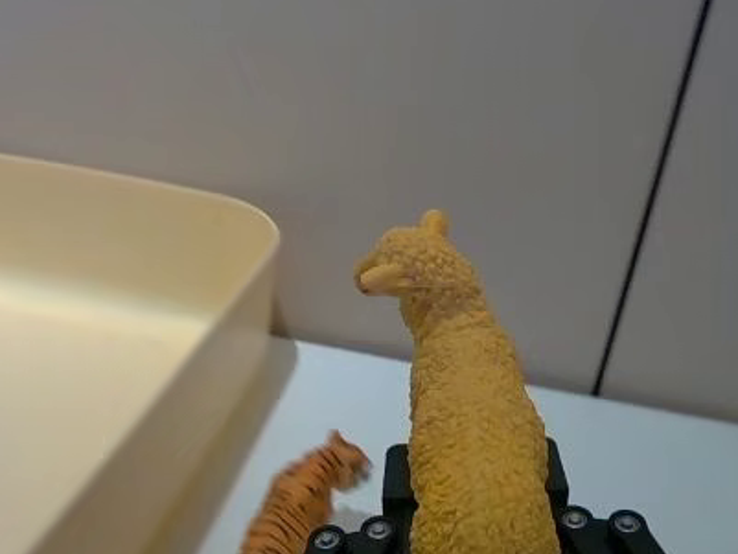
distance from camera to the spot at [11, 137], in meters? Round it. Roughly 0.42 meters.
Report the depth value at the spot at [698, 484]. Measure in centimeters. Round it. Approximately 34 centimeters.
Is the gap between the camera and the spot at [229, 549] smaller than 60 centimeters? yes
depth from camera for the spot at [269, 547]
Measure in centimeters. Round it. Its depth is about 23 centimeters.
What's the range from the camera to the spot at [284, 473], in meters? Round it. I'd estimate 0.26 meters.
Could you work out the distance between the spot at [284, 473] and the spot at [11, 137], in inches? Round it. The distance is about 11 inches.
